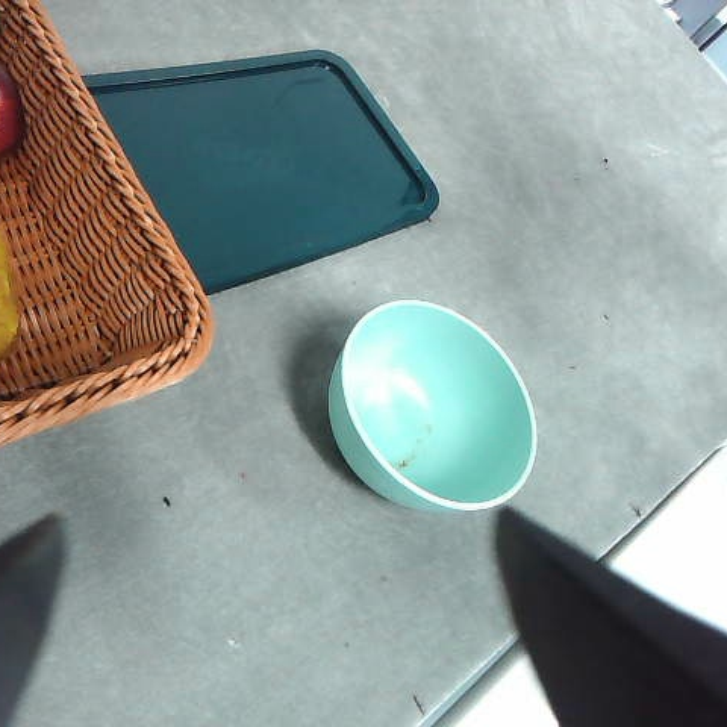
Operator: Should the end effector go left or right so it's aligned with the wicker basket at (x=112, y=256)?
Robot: My answer: left.
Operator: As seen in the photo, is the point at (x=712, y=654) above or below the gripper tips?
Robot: The point at (x=712, y=654) appears below the gripper tips in the photo.
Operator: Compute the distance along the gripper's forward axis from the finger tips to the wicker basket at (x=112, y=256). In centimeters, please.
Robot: 23.3 centimeters.
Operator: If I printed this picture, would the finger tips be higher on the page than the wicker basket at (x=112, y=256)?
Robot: No.
